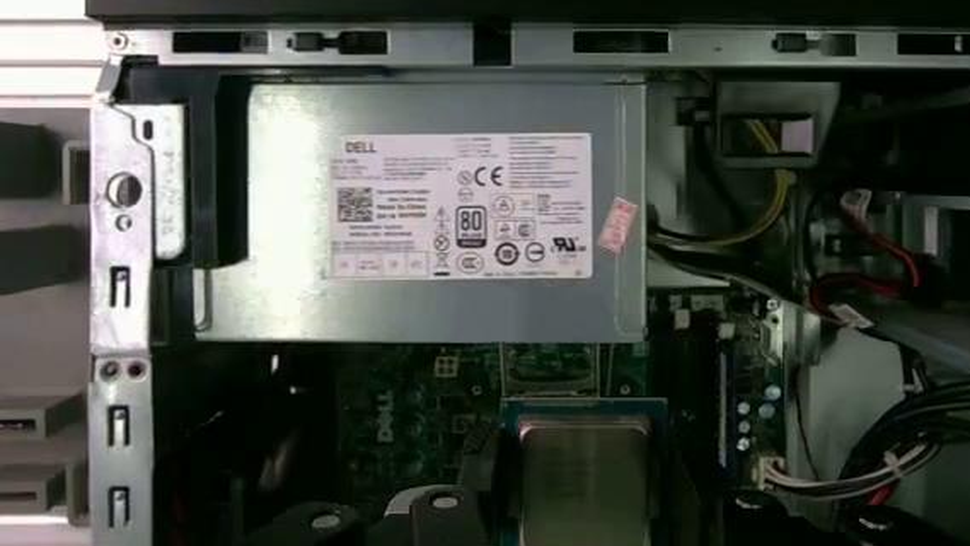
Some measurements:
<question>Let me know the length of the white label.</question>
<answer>About 3.0 inches.</answer>
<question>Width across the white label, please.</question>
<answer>About 1.7 inches.</answer>
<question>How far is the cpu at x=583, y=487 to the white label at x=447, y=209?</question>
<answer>About 3.4 inches.</answer>
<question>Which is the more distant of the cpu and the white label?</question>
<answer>The white label.</answer>
